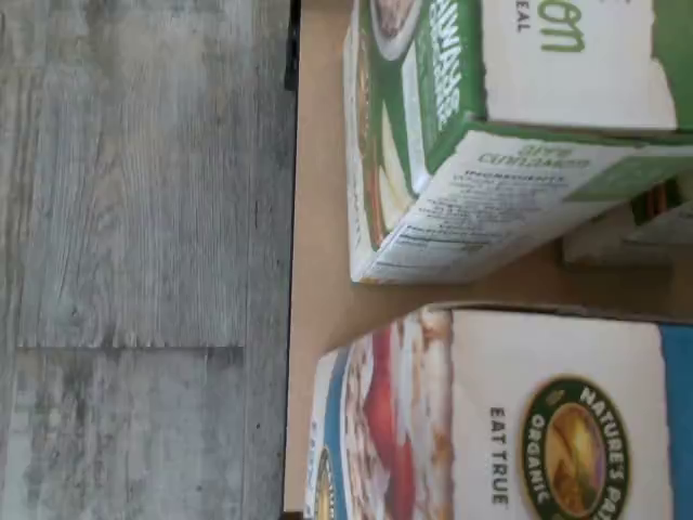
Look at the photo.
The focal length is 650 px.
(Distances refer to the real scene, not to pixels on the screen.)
Question: What is the direct line distance between pixel x=399, y=306 and pixel x=577, y=233? A rough figure will do.
Answer: 9 cm

Question: What is the direct line distance between pixel x=470, y=248 and pixel x=565, y=111? A rough figure will do.
Answer: 11 cm

Question: What is the direct line distance between pixel x=316, y=30 and pixel x=80, y=454? A rough figure will do.
Answer: 27 cm

Question: does pixel x=565, y=111 sit further than 33 cm away from the lens
Answer: nope

Question: For this image, determine the depth of pixel x=399, y=306. A rough figure will do.
Answer: 33 cm

Question: Depth to pixel x=80, y=454, please. A rough figure will do.
Answer: 38 cm

Question: Estimate how far from the lens pixel x=535, y=428 is. A rough figure will do.
Answer: 12 cm

Question: What's the camera's distance to pixel x=470, y=248? A rough figure will do.
Answer: 24 cm

